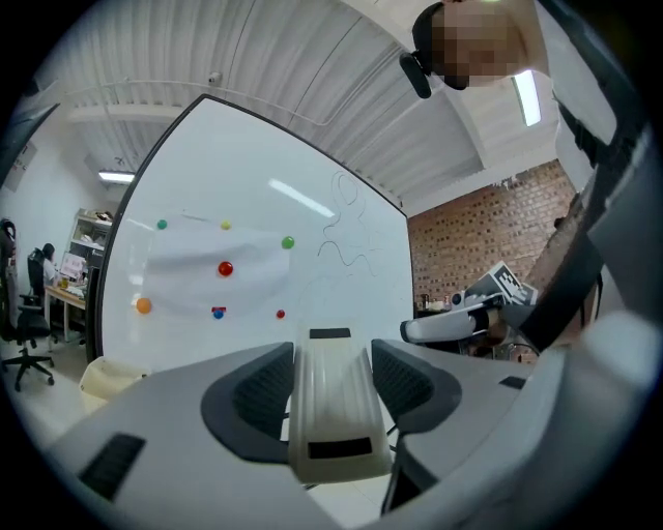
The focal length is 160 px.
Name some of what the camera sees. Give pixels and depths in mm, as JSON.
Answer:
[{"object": "white eraser", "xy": [329, 399], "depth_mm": 73}]

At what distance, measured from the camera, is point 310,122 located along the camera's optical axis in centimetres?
143.3

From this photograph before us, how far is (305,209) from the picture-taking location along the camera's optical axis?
469 mm

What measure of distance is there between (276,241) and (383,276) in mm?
490

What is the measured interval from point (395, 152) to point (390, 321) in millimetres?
2109

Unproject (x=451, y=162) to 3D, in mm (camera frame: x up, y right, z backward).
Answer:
(1376, 1653, -1630)

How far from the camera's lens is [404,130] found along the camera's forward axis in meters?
1.418

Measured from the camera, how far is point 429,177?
2.012 meters

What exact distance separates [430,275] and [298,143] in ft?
7.350

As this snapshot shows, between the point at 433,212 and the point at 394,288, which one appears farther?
the point at 433,212

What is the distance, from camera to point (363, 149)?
1.769 m

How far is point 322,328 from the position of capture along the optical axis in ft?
0.341

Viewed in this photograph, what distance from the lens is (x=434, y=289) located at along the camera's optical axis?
192.0cm

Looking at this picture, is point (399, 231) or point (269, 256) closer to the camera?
point (269, 256)

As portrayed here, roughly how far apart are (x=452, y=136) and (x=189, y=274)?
2.527 m

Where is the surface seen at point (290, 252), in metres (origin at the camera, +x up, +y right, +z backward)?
(0.025, -0.111, -0.413)

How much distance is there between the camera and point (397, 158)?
6.021 ft

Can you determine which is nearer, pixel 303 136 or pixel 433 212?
pixel 303 136
